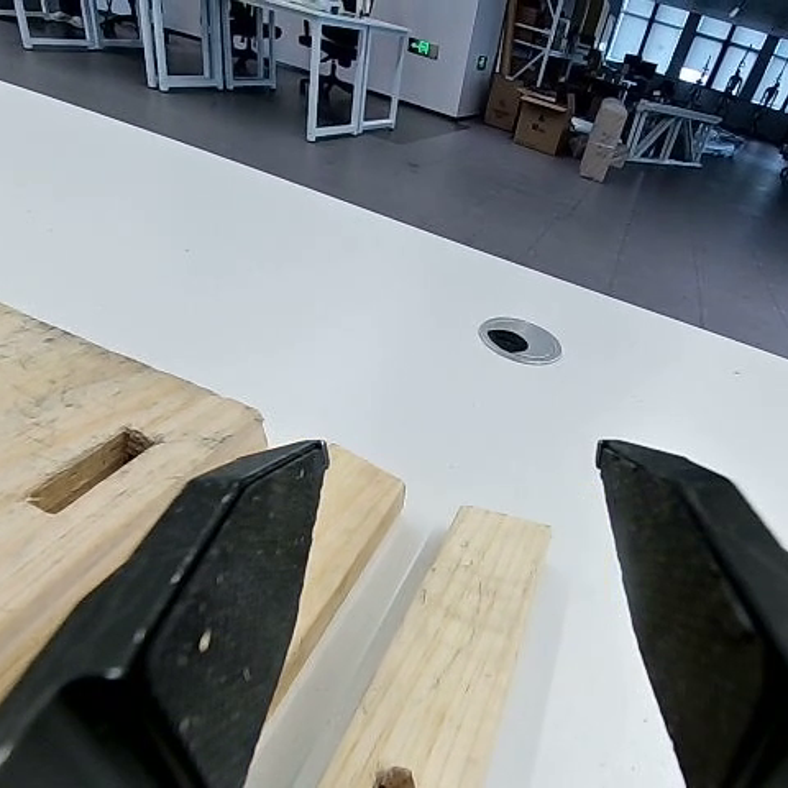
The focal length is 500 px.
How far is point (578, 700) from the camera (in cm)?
16.3
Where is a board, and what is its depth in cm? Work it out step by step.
Pixel: (427, 718)
Opposite edges: (395, 637), (506, 693)
Size in the image = sqrt((506 - 395)**2 + (693 - 637)**2) = 124 px
Actual size ~ 3.5 cm
Depth = focal length * actual size / size in the image = 500 * 3.5 / 124 = 14.1 cm
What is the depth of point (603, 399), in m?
0.309
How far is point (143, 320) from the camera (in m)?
0.276
